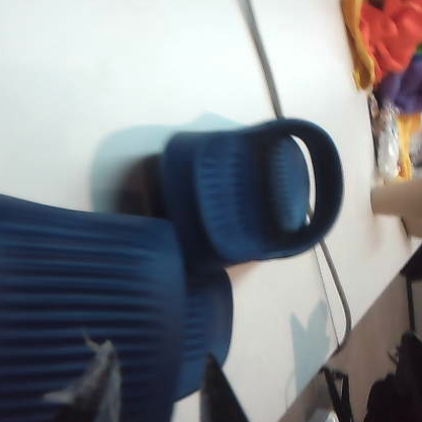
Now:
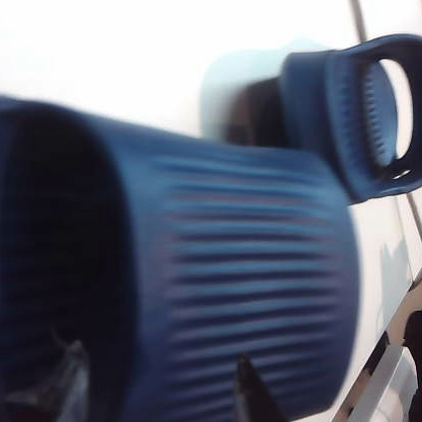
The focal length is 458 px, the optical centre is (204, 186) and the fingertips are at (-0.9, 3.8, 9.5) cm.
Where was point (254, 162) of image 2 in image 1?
[91, 227]
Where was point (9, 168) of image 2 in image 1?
out of view
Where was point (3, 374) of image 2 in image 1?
out of view
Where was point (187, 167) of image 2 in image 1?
[16, 231]
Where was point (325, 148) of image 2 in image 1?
[191, 218]
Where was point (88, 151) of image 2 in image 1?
out of view
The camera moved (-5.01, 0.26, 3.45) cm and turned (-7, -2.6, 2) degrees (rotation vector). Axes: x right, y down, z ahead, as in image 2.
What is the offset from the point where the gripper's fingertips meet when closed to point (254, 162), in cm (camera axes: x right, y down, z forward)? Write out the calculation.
Match in image 1: (91, 227)
Lens distortion: small
Corrected for the turn = (91, 227) rotated by (7, 2.6, -2) degrees = (114, 174)
Disparity in x = 114 − 254 = -140 px
Pixels from centre = 114 − 204 = -90 px
Depth = (focal length × move right − pixels from centre × move ahead) ÷ disparity = (458 × (-5.01) − (-90) × 3.45) ÷ (-140) = (-2294.58 − (-310.5)) ÷ (-140) = -1984.08 ÷ (-140) = 14.2 cm
Right of the camera = (x − centre x) × depth ÷ focal length = (254 − 204) × 14.2 ÷ 458 = 1.6 cm
Down from the camera = (y − centre y) × depth ÷ focal length = (162 − 186) × 14.2 ÷ 458 = -0.7 cm
From the fingertips = (right, down, depth) − fingertips = (1.6, -0.7, 14.2) − (-0.9, 3.8, 9.5) = (2.5, -4.5, 4.7) cm
Between the fingers? no
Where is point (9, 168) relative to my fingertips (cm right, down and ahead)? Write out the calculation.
Match in image 1: out of view, so can't triangulate
Depth by eye ≈ 11.4 cm
Right of the camera = (x − centre x) × depth ÷ focal length = (9 − 204) × 11.4 ÷ 458 = -4.9 cm
Down from the camera = (y − centre y) × depth ÷ focal length = (168 − 186) × 11.4 ÷ 458 = -0.4 cm
From the fingertips = (right, down, depth) − fingertips = (-4.9, -0.4, 11.4) − (-0.9, 3.8, 9.5) = (-4.0, -4.2, 1.9) cm
Between the fingers? no
